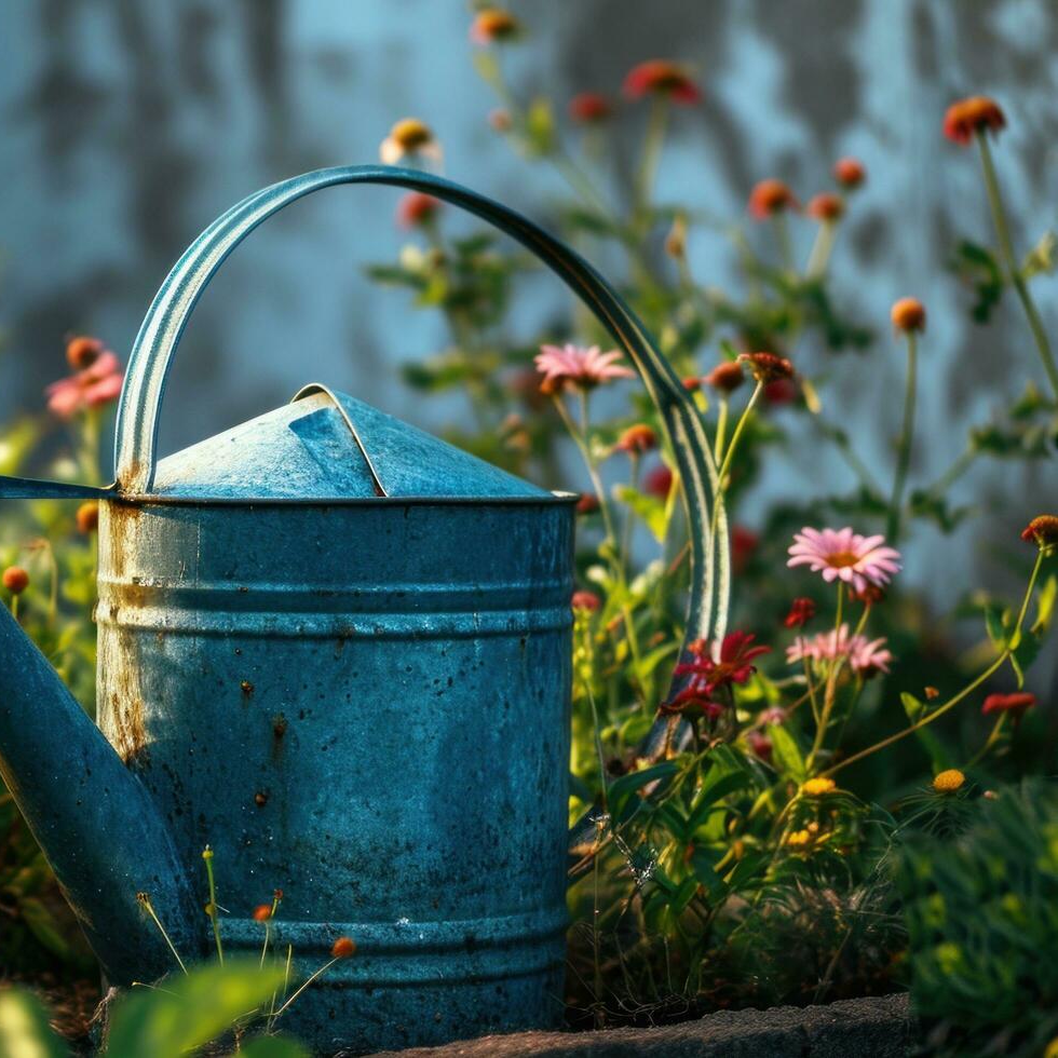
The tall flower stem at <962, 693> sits 121.0 centimetres from the camera.
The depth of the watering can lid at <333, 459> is 115.9 centimetres.
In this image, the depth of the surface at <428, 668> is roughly 113.3 centimetres.
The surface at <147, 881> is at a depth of 113.9 centimetres.
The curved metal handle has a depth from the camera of 127.3 centimetres.
